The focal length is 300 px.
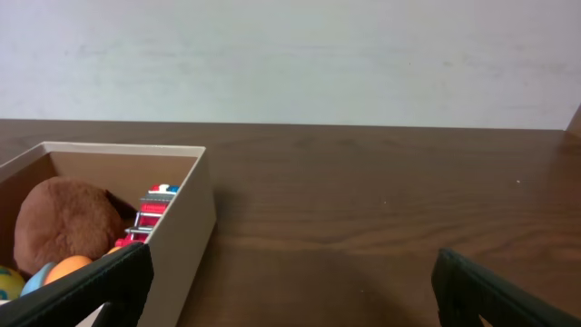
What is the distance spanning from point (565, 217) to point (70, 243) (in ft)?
1.813

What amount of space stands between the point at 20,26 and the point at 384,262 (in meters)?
0.726

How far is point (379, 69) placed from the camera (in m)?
0.556

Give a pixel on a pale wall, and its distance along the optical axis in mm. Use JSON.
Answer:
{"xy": [290, 54], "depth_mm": 548}

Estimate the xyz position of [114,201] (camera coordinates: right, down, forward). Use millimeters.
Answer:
(-204, 46, 346)

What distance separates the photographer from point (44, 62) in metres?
0.567

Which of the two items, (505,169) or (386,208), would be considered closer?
(386,208)

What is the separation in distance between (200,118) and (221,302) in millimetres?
430

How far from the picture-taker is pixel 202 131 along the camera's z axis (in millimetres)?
582

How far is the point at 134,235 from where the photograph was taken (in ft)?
0.834

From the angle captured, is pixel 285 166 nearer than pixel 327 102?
Yes

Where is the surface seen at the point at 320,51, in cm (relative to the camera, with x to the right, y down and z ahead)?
(6.1, -20.5, 54.3)

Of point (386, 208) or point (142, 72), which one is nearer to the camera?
point (386, 208)

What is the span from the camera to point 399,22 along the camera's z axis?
0.515 meters

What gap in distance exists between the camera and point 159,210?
0.275 m

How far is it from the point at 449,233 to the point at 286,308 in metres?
0.214

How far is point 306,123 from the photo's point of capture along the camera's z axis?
2.018ft

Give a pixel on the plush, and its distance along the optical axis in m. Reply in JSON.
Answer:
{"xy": [63, 222], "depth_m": 0.250}

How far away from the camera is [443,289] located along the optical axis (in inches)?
3.46
